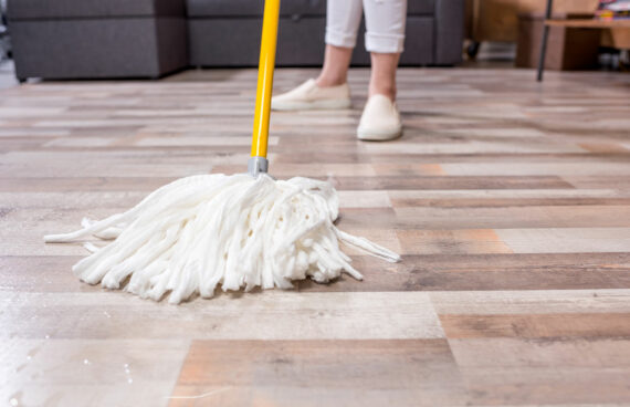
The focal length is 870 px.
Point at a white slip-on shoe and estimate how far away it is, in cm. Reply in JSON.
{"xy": [313, 97], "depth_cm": 244.8}
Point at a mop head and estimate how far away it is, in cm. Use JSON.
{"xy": [220, 237], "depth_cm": 142.6}
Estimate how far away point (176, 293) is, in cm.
139.2
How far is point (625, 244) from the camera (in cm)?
154.1
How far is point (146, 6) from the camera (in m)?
3.219
